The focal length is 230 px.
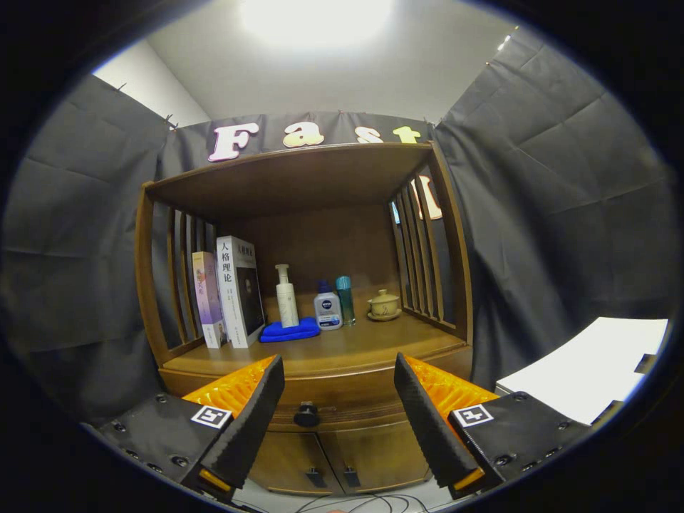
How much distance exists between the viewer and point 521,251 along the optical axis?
0.822 m

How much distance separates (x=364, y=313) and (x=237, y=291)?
1.221ft

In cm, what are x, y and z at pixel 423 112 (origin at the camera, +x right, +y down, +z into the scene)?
(80.6, -167.0, 180.3)

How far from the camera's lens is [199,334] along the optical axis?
0.445 m

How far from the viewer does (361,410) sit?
283mm

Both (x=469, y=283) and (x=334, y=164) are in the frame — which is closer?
(x=469, y=283)

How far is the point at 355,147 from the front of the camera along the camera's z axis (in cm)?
36.0

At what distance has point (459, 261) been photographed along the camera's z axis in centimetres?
33.2

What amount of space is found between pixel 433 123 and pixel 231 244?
2.194 m

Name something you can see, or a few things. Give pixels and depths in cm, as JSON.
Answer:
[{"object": "blue cloth", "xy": [289, 330], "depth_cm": 48.5}, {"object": "drawer", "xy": [338, 395], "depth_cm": 28.5}, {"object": "lidded cup", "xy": [384, 304], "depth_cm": 55.7}, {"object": "countertop", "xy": [338, 349], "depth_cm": 39.7}, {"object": "white pump bottle", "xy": [286, 298], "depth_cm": 55.1}]

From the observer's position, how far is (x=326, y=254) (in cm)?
68.5

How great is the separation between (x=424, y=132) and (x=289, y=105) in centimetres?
127.0

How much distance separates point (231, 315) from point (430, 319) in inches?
16.58

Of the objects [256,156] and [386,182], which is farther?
[386,182]

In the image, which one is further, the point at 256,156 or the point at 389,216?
the point at 389,216

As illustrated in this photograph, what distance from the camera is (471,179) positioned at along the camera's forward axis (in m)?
1.176

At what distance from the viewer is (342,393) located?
285mm

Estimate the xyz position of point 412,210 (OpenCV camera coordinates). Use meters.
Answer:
(0.162, -0.122, 0.510)
